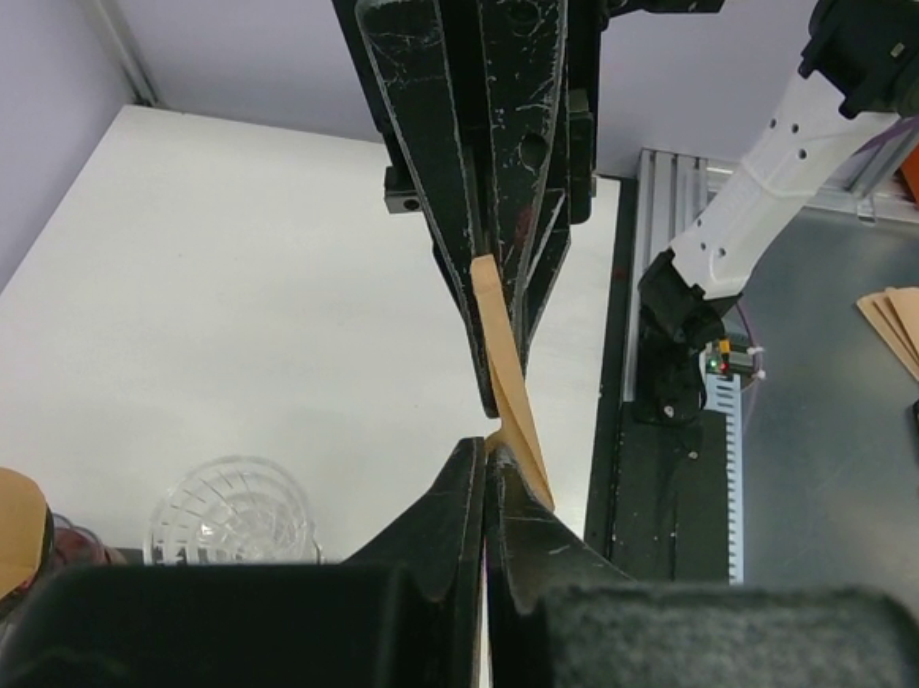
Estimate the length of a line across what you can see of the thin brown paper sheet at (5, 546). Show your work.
Actual span ≈ 7.4 cm
Opposite edges: (5, 470), (5, 593)
Apparent span = 593 - 470 = 123 px
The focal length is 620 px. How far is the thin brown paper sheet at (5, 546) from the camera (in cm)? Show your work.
Depth = focal length · actual span / apparent span = 620 · 7.4 / 123 = 37.3 cm
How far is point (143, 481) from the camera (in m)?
0.624
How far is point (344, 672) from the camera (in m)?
0.031
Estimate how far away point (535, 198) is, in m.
0.175
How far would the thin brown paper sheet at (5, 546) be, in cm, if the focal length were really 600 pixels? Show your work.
Depth = focal length · actual span / apparent span = 600 · 7.4 / 123 = 36.1 cm
